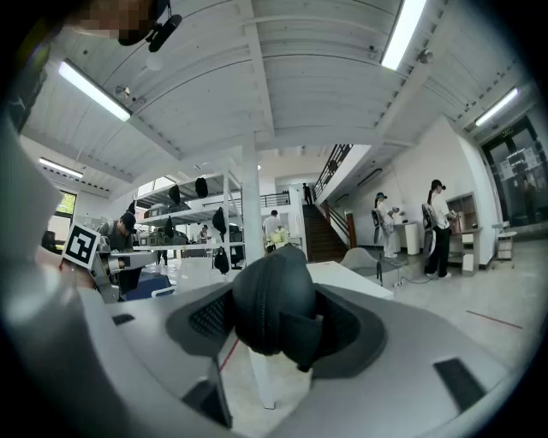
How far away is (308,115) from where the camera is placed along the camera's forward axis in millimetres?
1716

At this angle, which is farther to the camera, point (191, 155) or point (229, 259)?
point (191, 155)

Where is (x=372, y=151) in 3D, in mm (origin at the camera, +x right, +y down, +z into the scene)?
(2115, -1495, 2237)

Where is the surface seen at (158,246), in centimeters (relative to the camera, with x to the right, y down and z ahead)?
(-156.1, 35.5, 136.1)

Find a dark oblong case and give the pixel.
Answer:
[271,301]

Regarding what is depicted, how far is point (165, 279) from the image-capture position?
125.1cm

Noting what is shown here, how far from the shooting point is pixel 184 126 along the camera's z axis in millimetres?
1569

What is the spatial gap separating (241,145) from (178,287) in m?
2.26

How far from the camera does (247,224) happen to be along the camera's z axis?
177.2 cm

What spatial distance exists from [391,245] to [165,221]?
4646 millimetres

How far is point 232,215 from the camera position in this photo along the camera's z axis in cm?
184.2

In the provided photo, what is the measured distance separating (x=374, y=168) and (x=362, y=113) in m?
2.29

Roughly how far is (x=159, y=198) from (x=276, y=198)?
606.9 cm

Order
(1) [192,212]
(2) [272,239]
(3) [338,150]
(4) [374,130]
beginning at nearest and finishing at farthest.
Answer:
1. (2) [272,239]
2. (1) [192,212]
3. (4) [374,130]
4. (3) [338,150]

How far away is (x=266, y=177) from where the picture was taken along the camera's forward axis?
7.49 m

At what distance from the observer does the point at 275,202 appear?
736.4cm

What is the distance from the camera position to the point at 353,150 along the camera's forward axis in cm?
275.8

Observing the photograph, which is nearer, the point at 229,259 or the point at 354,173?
the point at 229,259
